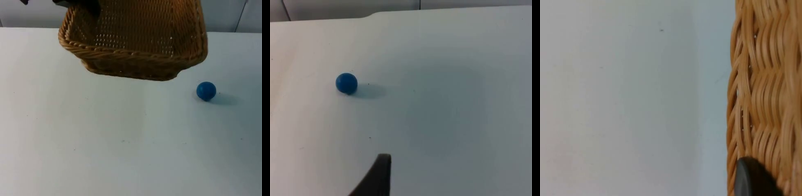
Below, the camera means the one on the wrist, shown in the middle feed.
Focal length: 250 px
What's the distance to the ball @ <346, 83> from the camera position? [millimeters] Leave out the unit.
490
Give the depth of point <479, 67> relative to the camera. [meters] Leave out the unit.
0.566
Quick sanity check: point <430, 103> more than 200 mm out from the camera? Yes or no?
Yes.
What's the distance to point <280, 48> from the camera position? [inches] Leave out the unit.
25.0
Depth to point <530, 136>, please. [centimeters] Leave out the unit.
43.7
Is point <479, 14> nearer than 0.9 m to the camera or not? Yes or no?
Yes.
